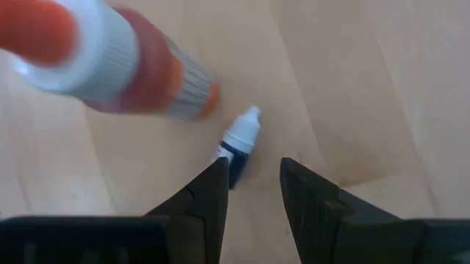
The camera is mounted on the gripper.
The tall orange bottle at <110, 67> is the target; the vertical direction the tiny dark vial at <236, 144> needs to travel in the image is up.
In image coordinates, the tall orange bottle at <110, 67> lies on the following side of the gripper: left.
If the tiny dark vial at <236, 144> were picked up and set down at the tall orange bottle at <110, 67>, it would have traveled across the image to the left.
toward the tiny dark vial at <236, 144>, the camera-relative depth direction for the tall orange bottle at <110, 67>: farther
